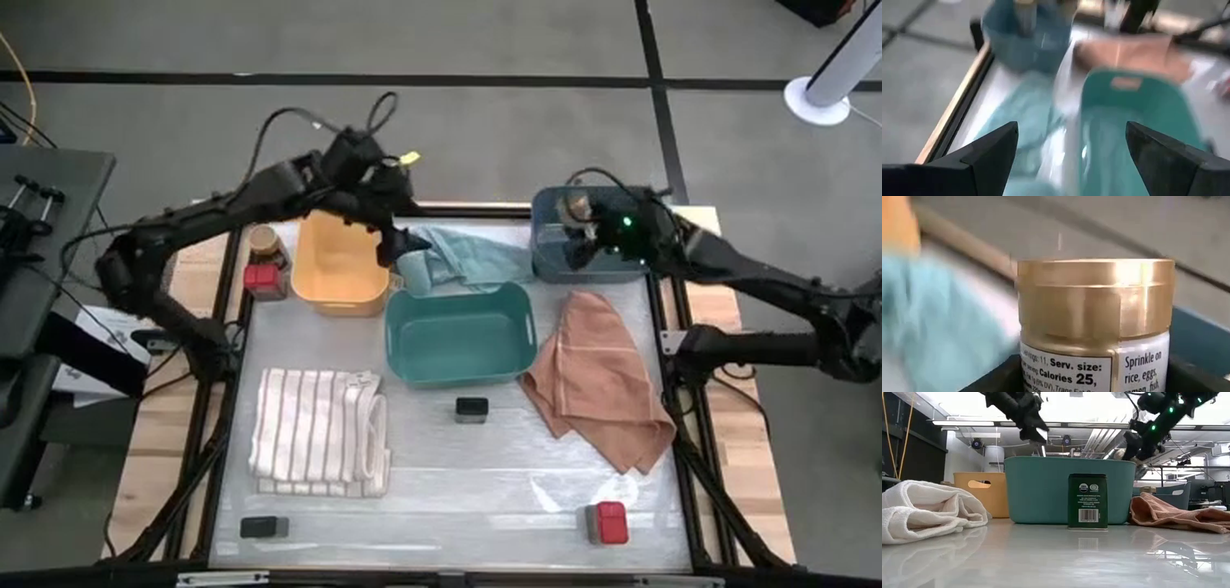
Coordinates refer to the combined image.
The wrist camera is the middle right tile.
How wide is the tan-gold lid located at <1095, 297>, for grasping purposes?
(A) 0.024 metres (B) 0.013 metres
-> (A)
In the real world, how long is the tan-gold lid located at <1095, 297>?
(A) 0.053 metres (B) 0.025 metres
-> (A)
